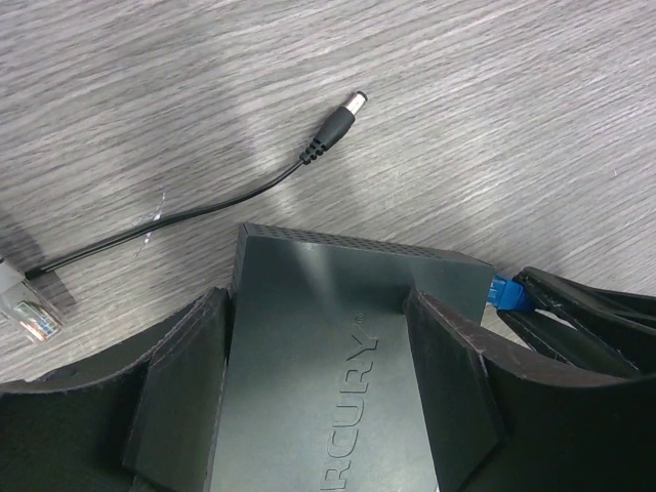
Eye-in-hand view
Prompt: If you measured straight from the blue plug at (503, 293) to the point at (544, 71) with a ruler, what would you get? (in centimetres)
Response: 9.9

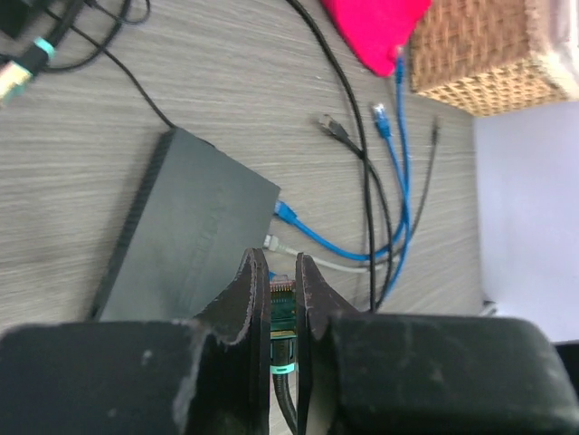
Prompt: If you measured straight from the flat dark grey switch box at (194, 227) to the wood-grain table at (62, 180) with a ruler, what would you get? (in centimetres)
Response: 8.4

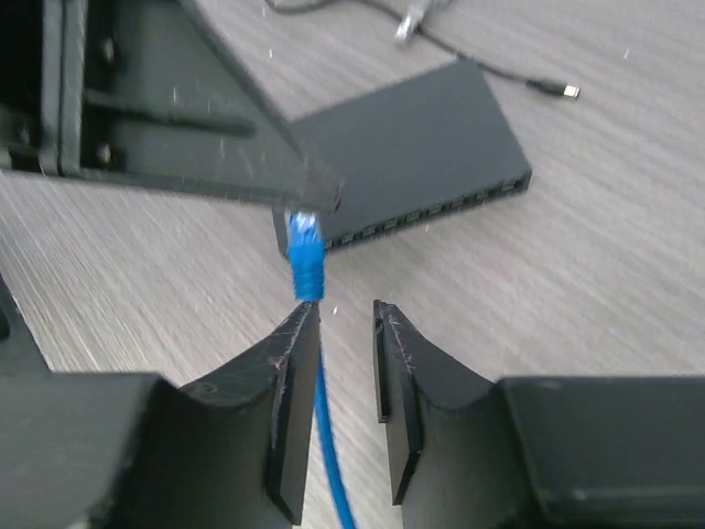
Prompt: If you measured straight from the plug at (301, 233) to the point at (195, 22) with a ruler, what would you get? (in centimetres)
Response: 7.3

